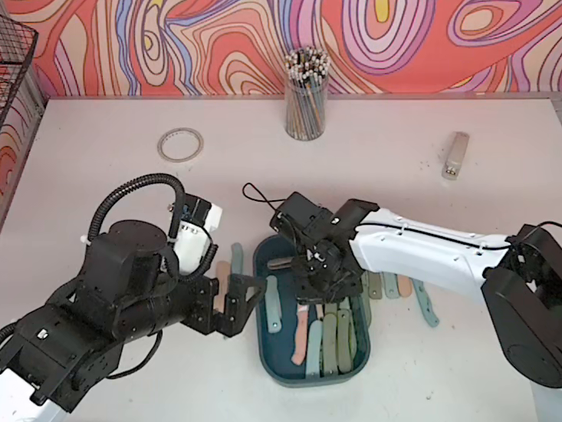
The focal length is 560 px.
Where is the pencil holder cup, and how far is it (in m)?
(306, 70), 1.018 m
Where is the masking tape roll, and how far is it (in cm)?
(180, 145), 115.1 cm
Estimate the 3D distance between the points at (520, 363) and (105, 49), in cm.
96.4
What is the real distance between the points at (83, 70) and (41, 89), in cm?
10.4
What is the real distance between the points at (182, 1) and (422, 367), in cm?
78.1
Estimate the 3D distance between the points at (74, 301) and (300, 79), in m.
0.611
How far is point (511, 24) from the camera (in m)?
1.138
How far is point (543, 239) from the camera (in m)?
0.535
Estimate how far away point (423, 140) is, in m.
1.155
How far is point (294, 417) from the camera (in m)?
0.822
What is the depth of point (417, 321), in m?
0.917
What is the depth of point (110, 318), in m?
0.519
